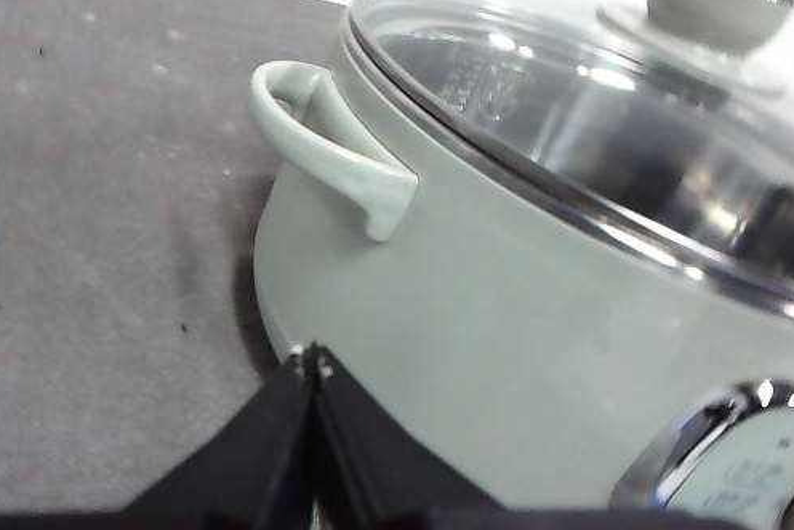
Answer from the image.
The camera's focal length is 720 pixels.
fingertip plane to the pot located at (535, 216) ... 68 millimeters.
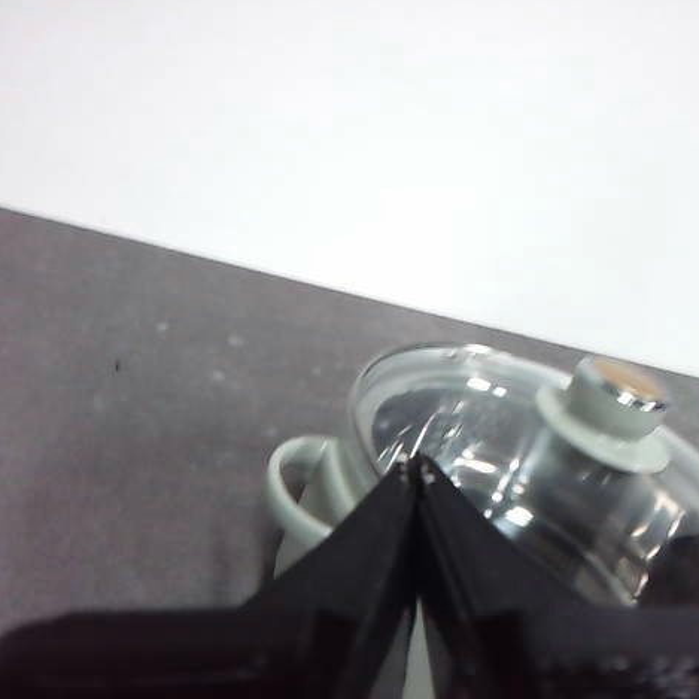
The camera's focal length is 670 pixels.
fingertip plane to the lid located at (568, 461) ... 173 millimeters.
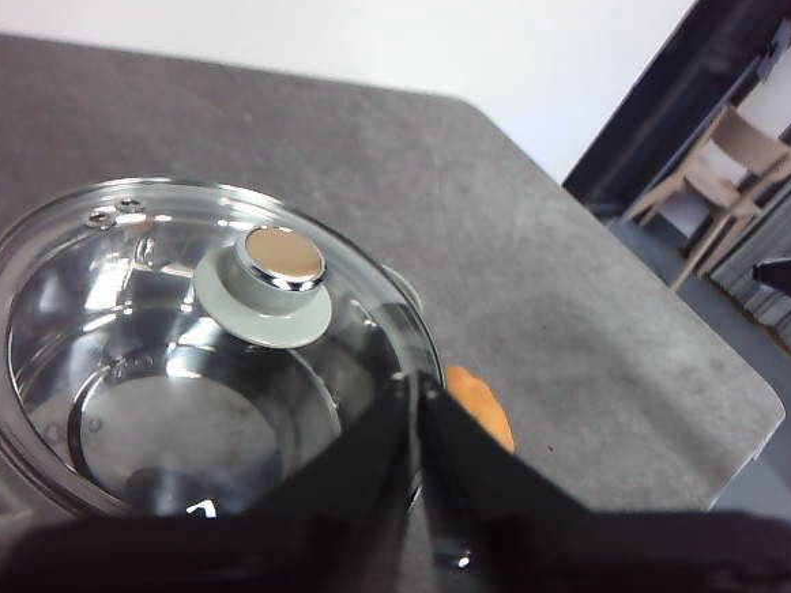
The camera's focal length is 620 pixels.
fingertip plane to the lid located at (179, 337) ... 254 millimeters.
